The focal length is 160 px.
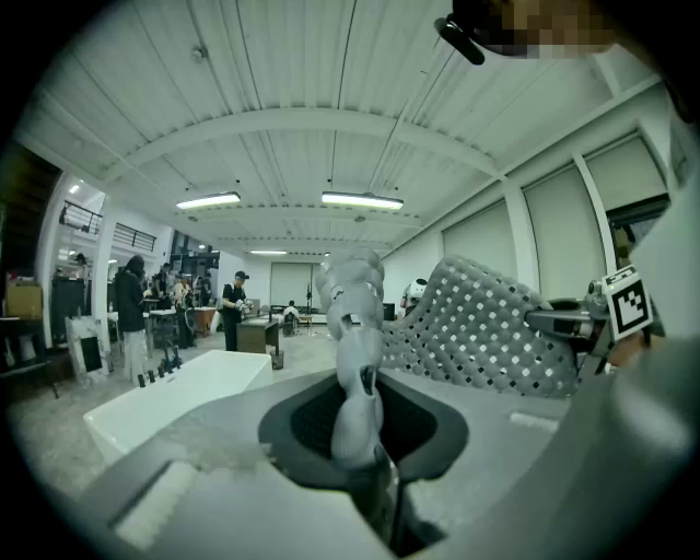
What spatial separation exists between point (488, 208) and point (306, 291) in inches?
170.71

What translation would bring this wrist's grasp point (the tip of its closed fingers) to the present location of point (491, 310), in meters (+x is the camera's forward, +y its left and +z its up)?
(0.113, -0.216, 0.007)

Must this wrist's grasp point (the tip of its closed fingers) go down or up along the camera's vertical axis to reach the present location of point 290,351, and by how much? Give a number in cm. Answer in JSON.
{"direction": "down", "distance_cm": 135.8}

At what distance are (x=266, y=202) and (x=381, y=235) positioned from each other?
265.4 cm

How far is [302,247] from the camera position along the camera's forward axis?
4099 millimetres

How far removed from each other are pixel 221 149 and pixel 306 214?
1.63 meters

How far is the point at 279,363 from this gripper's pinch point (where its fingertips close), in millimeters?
2822

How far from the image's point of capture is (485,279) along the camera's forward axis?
0.791 ft

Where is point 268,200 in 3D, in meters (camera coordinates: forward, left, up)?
(2.407, 1.419, 1.348)

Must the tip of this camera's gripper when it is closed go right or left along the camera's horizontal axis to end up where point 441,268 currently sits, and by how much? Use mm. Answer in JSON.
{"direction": "right", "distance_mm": 162}

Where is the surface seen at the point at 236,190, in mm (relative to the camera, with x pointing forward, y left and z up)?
(2026, 1787, 1389)

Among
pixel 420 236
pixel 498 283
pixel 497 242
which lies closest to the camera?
pixel 498 283

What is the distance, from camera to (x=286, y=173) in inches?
73.55

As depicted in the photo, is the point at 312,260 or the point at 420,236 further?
the point at 312,260

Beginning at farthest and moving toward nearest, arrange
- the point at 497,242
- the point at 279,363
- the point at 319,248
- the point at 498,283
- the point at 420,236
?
the point at 319,248 → the point at 420,236 → the point at 279,363 → the point at 497,242 → the point at 498,283

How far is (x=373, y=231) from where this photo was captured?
3.79 m

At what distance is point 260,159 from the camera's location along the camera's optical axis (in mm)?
1558

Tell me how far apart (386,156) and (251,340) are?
3.00 metres

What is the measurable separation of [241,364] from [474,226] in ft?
11.22

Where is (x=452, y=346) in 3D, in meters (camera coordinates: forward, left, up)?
(0.254, -0.172, -0.113)

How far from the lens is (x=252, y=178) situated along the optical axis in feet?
6.08

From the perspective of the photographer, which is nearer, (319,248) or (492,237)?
(492,237)

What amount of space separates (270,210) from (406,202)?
2.34 m

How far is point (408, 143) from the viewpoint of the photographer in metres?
1.39

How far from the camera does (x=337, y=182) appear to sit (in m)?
2.10

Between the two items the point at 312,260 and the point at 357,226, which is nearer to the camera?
the point at 357,226

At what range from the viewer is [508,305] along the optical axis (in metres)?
0.21
